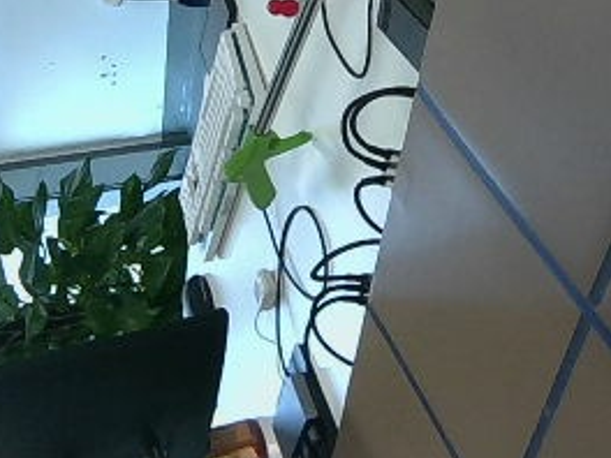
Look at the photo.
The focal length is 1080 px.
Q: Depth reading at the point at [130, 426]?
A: 1.238 meters.
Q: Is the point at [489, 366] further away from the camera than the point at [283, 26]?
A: No.
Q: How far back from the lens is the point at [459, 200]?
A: 0.788 meters.
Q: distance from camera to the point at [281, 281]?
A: 1.402 meters.
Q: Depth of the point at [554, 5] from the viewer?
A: 0.636 meters.
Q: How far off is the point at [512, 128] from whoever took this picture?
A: 0.703 meters.
